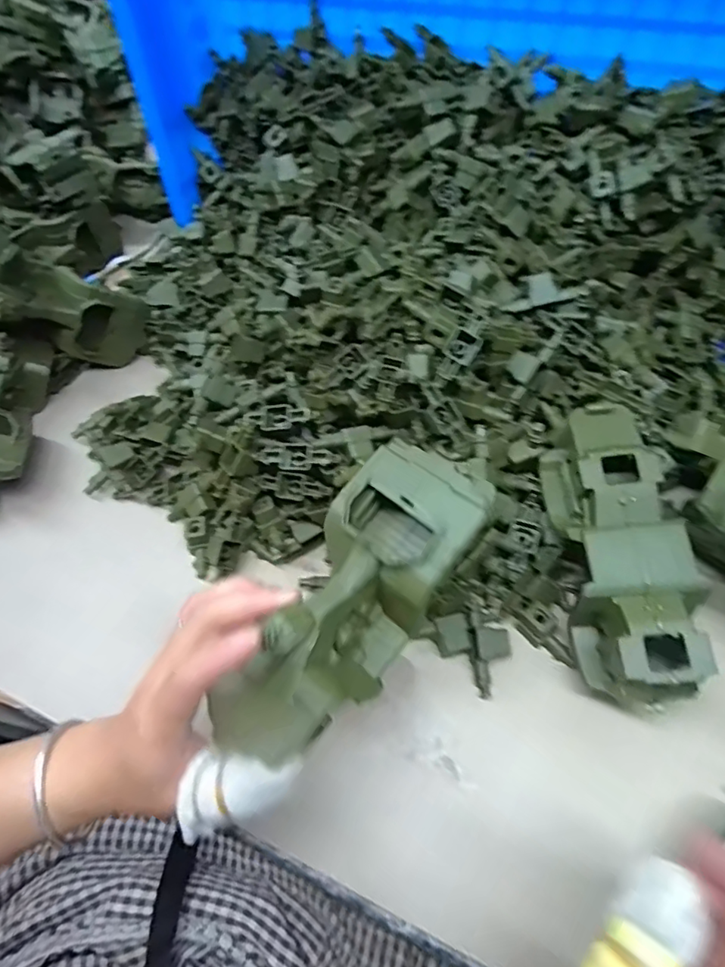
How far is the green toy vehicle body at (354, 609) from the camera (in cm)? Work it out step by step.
Opposite edges: (446, 458), (251, 758)
Actual span ≈ 18.6 cm
Span in pixels = √((446 − 251)² + (758 − 458)²) = 358 px
Focal length ≈ 550 px
Depth = focal length × actual span / span in pixels = 550 × 18.6 / 358 = 28.6 cm
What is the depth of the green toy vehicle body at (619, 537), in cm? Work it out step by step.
Opposite edges: (600, 405), (655, 707)
Actual span ≈ 20.1 cm
Span in pixels = √((655 − 600)² + (707 − 405)²) = 307 px
Depth = focal length × actual span / span in pixels = 550 × 20.1 / 307 = 36.0 cm
